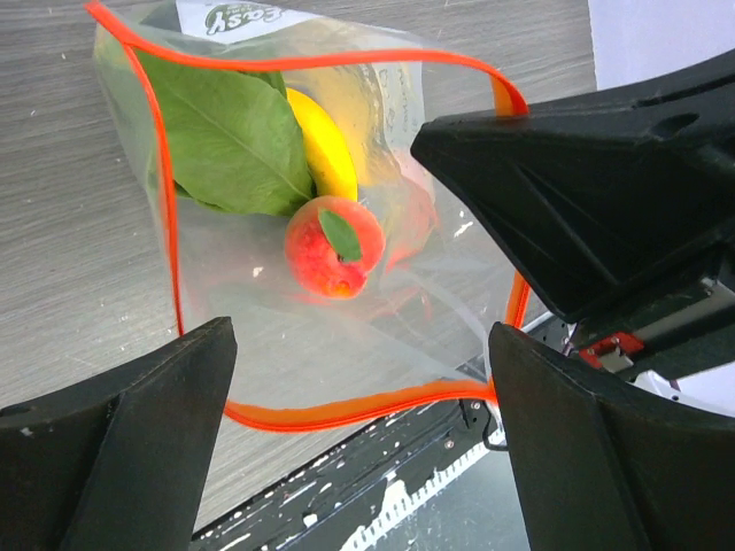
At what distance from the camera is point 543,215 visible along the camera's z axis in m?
0.14

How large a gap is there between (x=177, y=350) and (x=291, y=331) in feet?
0.96

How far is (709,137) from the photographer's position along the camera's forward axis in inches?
3.68

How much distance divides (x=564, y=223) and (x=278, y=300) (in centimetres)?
29.2

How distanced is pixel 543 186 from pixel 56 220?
313mm

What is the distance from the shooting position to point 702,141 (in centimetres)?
9.5

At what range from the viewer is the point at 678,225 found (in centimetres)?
11.4

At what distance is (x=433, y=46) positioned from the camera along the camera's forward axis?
0.45 meters

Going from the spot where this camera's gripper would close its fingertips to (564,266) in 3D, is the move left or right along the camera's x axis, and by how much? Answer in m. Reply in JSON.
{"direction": "right", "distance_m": 0.065}

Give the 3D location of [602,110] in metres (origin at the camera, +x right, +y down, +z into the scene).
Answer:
(0.063, -0.045, 0.120)

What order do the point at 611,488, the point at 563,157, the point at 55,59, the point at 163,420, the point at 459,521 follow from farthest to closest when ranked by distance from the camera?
the point at 459,521, the point at 55,59, the point at 563,157, the point at 163,420, the point at 611,488

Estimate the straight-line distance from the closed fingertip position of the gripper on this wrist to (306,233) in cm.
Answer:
16.5

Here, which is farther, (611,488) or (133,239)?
(133,239)

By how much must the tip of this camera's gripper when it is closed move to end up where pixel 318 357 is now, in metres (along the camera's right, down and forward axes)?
(-0.043, 0.057, 0.269)

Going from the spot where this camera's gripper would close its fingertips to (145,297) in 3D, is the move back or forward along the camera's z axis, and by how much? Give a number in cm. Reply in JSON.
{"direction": "forward", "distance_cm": 18.8}

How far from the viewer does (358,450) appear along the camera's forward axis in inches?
18.11

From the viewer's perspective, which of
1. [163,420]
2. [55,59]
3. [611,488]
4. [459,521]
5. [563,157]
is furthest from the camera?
[459,521]

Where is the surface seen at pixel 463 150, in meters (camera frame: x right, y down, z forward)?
(0.031, -0.040, 0.144)

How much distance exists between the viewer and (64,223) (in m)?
0.30

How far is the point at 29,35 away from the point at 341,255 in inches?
9.53

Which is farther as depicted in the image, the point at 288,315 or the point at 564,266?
the point at 288,315

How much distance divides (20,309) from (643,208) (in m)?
0.36

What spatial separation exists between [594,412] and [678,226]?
6.4cm

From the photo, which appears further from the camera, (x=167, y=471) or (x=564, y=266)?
(x=564, y=266)

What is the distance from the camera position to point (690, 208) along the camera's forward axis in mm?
110

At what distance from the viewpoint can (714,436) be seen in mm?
53

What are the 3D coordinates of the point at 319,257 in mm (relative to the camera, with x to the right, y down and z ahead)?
(-32, -13, 303)
